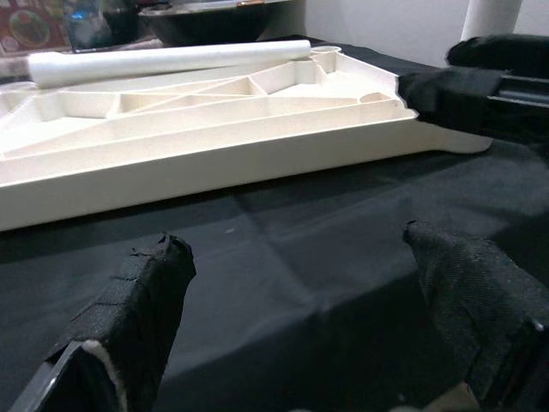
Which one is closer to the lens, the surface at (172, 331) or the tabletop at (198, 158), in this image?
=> The surface at (172, 331)
